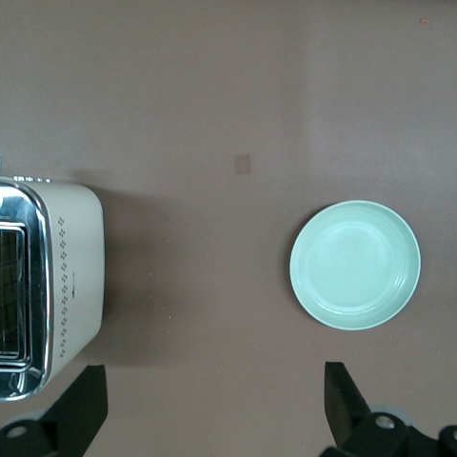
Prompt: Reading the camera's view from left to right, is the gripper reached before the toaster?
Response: no

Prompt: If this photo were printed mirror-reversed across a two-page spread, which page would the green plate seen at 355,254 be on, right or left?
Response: left

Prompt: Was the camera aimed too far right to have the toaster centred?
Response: yes

